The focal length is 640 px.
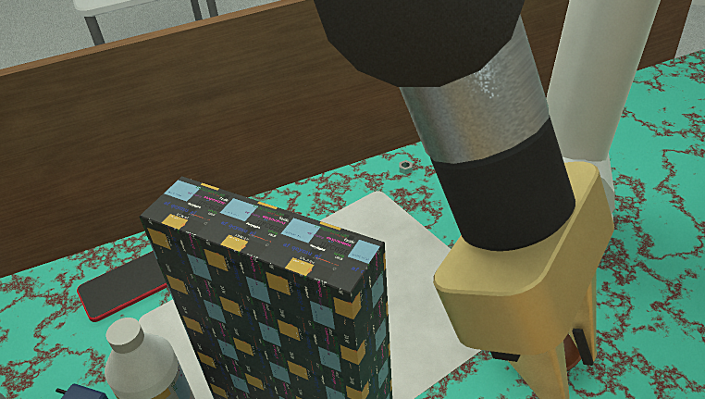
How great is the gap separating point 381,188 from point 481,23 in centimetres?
74.2

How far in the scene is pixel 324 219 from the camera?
897mm

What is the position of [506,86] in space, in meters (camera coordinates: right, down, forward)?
(0.053, -0.039, 0.219)

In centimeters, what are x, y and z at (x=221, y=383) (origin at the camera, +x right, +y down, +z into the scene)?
(-13.0, 18.3, 63.4)

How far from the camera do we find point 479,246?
0.254 m

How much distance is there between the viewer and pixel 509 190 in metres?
0.234

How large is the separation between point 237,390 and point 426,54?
1.632 feet

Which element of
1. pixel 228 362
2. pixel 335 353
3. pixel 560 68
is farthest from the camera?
pixel 560 68

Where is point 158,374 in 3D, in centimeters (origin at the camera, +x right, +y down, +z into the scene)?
(-17.9, 16.1, 58.9)

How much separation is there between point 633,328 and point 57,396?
0.656 m

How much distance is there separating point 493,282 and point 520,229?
0.023 m

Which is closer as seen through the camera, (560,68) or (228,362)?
(228,362)

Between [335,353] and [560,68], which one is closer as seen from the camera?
[335,353]

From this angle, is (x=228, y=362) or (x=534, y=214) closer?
(x=534, y=214)

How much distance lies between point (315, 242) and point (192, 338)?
8.20 inches

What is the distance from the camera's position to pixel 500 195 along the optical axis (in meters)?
0.235

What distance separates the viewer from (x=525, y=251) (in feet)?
0.805

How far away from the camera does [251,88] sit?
102.6 centimetres

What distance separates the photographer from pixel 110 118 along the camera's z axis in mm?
961

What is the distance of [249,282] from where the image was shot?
478 millimetres

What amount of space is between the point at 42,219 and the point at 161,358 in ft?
1.774

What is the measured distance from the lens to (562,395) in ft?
0.906

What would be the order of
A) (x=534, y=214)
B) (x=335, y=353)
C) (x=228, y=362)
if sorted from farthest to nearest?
(x=228, y=362) → (x=335, y=353) → (x=534, y=214)
